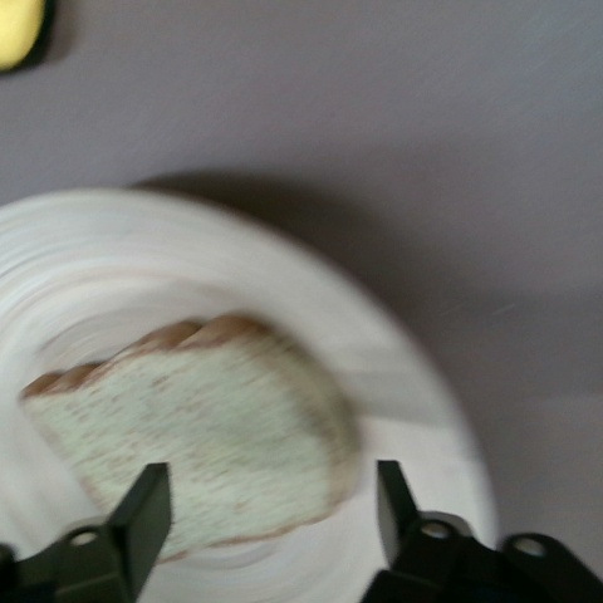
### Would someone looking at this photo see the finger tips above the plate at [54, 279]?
no

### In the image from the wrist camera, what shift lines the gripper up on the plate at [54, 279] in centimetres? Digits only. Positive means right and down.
-10.1, -6.4

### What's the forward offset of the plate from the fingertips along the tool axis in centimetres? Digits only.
6.2

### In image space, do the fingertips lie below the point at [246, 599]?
no

